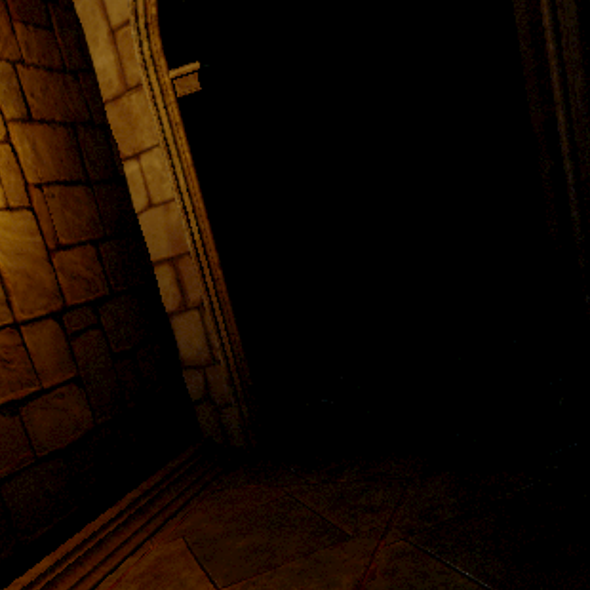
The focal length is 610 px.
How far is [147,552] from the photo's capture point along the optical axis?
3.02m

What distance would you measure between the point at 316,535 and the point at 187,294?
1.99 m

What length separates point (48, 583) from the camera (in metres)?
2.60

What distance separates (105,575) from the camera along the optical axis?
9.13 ft

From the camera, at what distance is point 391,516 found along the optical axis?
2.90 m

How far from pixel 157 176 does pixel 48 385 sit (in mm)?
1675

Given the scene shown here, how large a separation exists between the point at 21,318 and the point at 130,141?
5.29ft

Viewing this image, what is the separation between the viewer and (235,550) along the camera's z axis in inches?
112

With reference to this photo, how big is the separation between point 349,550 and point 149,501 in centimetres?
137

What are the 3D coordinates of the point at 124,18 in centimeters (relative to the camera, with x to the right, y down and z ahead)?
(-109, -168, 404)

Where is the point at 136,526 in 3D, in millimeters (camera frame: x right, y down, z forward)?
(-902, 1319, 3215)

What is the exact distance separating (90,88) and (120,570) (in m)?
3.02

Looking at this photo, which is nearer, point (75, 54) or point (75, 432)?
point (75, 432)

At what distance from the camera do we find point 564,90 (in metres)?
3.34

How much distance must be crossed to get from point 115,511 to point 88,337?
1033 mm

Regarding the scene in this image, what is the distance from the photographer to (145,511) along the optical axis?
11.0 ft

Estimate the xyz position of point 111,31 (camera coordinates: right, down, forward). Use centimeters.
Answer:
(-120, -163, 410)

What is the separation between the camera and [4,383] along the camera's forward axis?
282 centimetres

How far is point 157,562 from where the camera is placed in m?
2.88
